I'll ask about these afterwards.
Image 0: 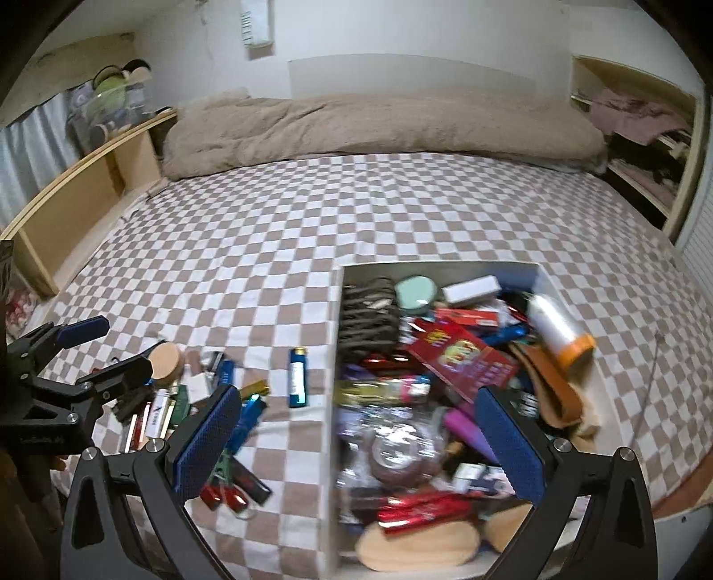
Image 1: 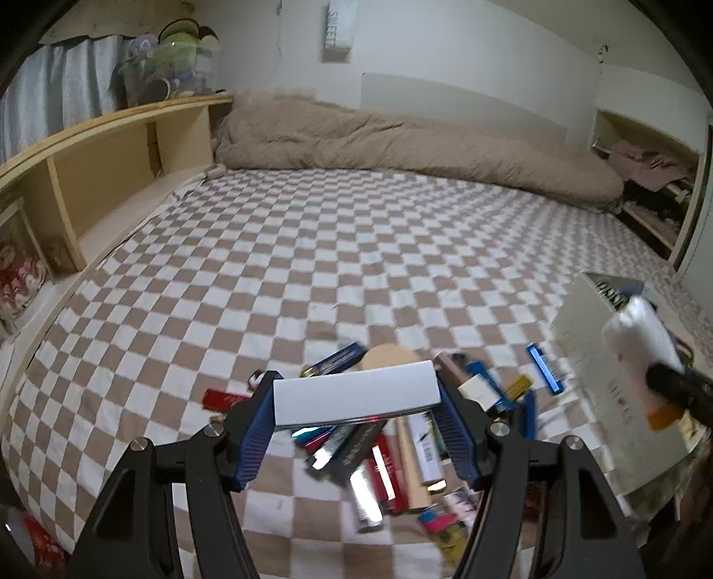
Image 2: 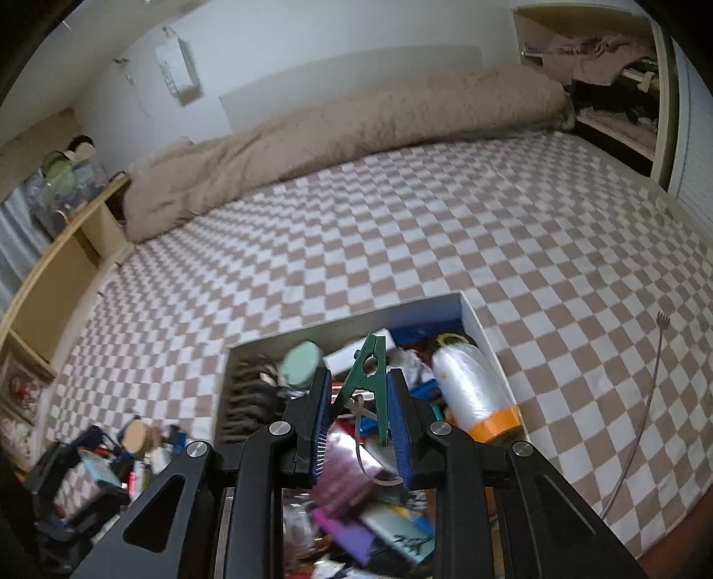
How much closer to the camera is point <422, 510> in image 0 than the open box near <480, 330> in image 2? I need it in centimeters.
7.1cm
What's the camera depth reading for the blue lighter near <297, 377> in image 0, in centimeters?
33.0cm
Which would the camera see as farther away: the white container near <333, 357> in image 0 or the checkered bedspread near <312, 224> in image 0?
the checkered bedspread
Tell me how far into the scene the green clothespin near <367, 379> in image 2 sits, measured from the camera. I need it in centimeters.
12.3cm
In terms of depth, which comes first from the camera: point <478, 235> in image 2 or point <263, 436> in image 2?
point <263, 436> in image 2
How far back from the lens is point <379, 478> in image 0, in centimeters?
17.2cm
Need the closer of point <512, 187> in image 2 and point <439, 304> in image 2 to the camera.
point <439, 304> in image 2
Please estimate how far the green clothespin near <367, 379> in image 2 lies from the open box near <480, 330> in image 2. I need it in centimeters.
14.7cm
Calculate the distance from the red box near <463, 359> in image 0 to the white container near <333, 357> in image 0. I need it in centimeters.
11.1cm
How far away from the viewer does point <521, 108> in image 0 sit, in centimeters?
77.2cm
